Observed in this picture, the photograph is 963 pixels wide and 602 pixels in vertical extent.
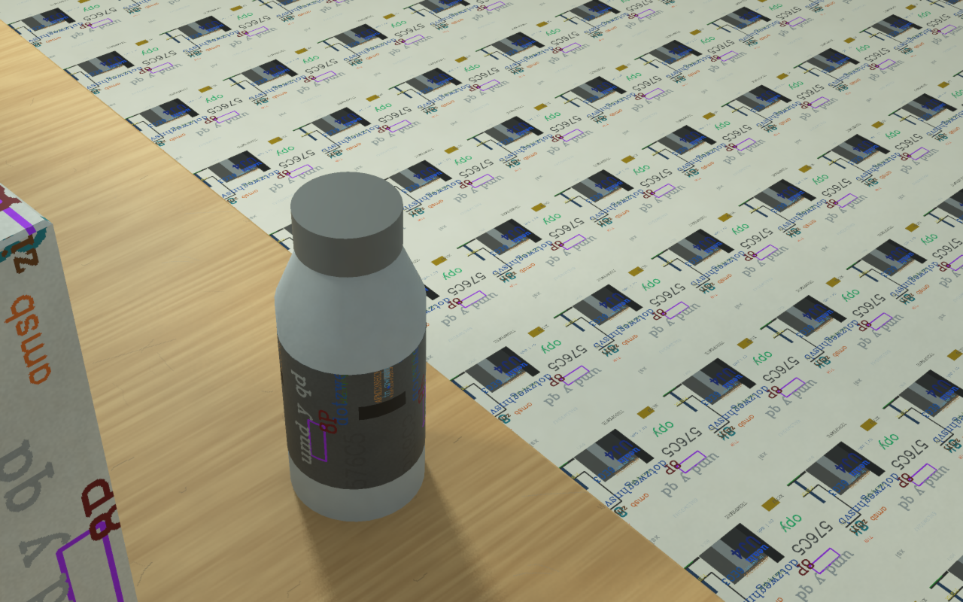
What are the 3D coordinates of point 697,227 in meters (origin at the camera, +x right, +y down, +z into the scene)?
(0.252, -0.086, 1.532)

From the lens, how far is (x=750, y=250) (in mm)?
1503

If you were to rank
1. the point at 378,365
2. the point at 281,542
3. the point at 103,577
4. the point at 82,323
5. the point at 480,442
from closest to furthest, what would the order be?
the point at 103,577, the point at 378,365, the point at 281,542, the point at 480,442, the point at 82,323

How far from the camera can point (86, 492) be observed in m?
0.236

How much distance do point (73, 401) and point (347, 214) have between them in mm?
136

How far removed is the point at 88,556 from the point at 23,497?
0.082 ft

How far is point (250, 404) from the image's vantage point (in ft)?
1.444

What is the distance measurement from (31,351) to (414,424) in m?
0.191

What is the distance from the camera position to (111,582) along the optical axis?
0.254m

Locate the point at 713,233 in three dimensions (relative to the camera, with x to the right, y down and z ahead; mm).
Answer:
(269, -78, 1524)

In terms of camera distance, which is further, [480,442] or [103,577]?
[480,442]

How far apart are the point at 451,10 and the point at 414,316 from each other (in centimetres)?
159.9

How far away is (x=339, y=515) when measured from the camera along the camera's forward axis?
402 millimetres

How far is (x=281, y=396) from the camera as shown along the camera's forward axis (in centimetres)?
44.3

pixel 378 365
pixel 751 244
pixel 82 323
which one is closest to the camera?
pixel 378 365

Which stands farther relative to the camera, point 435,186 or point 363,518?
point 435,186

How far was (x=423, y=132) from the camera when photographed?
1.663 m

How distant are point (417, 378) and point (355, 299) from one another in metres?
0.039

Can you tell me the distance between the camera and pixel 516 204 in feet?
5.101

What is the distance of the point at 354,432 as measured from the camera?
1.239 ft

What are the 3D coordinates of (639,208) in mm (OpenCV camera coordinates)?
(188, -110, 1557)

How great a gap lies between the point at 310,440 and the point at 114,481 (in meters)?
0.072
